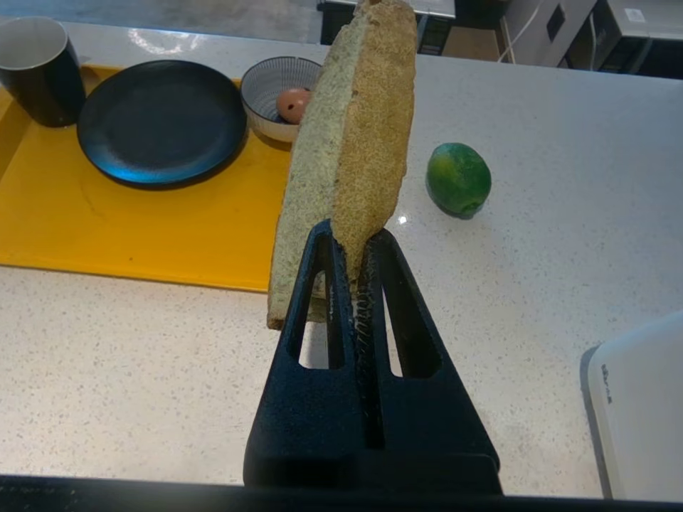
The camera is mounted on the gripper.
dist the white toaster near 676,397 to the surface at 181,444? 0.394 m
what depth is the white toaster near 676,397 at 0.348 m
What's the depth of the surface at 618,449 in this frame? 0.400 m
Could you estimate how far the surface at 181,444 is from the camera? 0.389 m
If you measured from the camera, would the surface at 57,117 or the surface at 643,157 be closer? the surface at 57,117
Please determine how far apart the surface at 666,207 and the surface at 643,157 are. 0.080 m
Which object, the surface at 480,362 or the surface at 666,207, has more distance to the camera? the surface at 666,207
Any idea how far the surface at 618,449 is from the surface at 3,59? 0.737 m
